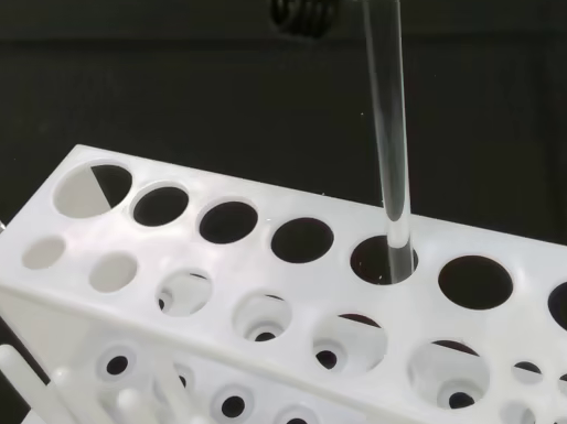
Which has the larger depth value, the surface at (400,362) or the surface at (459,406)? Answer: The surface at (459,406)
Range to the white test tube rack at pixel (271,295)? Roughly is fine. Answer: Approx. 217 millimetres
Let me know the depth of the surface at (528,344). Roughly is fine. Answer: Approx. 193 millimetres
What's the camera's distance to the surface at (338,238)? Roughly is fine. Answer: Approx. 226 millimetres
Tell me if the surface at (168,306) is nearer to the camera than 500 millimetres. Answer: Yes
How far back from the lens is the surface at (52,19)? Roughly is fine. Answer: Approx. 527 millimetres
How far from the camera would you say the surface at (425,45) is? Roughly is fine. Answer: Approx. 437 millimetres
